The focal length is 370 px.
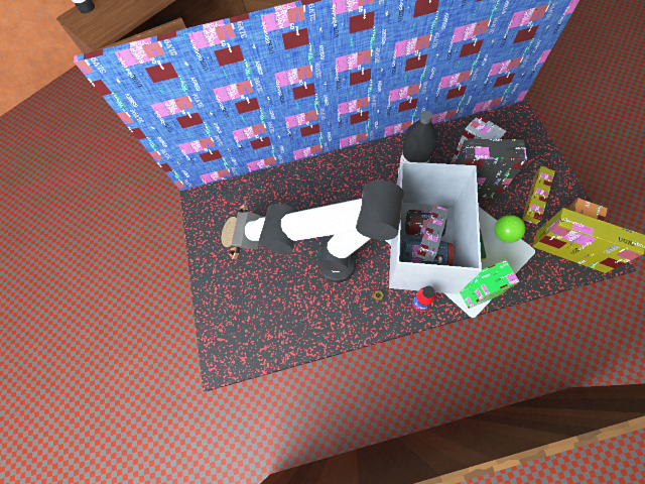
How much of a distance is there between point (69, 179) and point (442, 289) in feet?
7.359

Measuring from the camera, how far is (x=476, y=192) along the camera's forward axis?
96.8 cm

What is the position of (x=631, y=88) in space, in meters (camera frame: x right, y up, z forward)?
(1.808, 0.900, 2.159)

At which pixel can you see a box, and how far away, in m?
(493, 162), 1.033 m

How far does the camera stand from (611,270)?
108.1 centimetres

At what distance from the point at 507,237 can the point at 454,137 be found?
42.5 cm

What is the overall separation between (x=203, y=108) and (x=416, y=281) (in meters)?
0.772

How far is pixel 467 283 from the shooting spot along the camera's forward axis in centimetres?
98.8

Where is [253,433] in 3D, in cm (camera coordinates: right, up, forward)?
(-29.9, -82.7, 159.7)

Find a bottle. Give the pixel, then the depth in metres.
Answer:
(423, 298), 0.982 metres

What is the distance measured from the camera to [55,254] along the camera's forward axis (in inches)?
79.27

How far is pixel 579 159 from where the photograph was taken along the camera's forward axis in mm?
2000

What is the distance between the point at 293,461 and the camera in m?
1.544

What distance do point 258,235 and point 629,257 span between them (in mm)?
973

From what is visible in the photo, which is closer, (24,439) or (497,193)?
(497,193)

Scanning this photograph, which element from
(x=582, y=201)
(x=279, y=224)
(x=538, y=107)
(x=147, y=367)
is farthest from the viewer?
(x=538, y=107)

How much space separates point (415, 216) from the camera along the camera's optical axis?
110.7 cm

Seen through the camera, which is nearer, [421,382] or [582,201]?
[582,201]

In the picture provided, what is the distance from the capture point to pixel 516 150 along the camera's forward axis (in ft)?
3.342
